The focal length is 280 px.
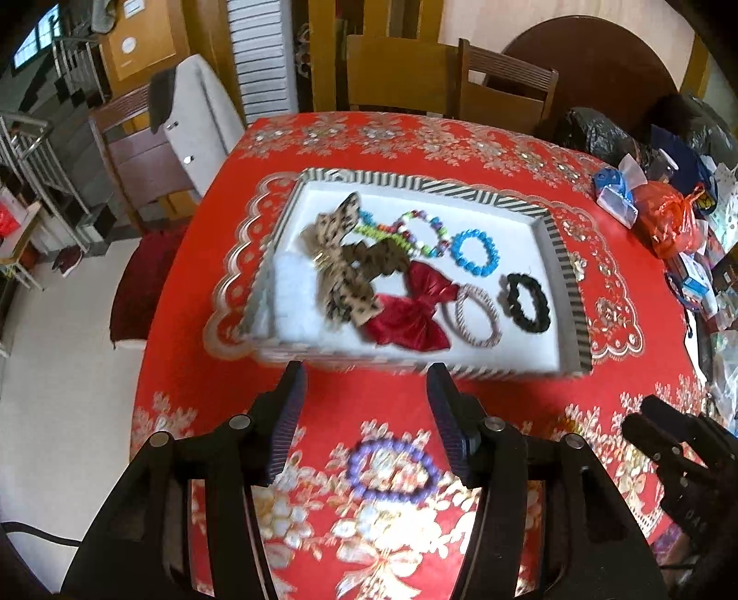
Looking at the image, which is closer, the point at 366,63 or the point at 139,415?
the point at 139,415

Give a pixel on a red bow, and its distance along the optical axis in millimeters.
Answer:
(413, 309), 247 millimeters

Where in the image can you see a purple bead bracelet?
(392, 471)

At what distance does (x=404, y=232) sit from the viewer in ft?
0.97

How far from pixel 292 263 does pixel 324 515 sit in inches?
8.42

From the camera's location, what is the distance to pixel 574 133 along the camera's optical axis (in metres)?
0.60

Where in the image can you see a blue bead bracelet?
[475,253]

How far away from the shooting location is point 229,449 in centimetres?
6.4

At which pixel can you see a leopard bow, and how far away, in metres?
[339,259], 0.263 metres

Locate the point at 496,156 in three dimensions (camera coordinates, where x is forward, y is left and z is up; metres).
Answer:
(0.438, -0.243, 0.269)

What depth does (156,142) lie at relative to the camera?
0.56m

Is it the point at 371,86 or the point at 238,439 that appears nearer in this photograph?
the point at 238,439

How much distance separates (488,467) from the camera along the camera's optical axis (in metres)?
0.06

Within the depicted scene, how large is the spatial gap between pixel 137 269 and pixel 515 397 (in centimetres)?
96.8

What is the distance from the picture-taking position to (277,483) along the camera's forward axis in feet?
0.62

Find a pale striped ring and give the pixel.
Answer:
(478, 316)

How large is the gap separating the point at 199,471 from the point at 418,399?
0.20 meters

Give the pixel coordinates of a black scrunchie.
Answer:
(526, 303)

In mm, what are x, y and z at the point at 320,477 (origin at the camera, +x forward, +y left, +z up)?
(194, 36, -140)

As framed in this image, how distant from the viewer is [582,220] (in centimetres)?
37.2

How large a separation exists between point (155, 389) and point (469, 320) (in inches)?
12.68

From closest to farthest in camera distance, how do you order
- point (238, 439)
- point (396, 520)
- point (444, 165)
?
point (238, 439), point (396, 520), point (444, 165)

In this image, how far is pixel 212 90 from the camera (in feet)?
1.69
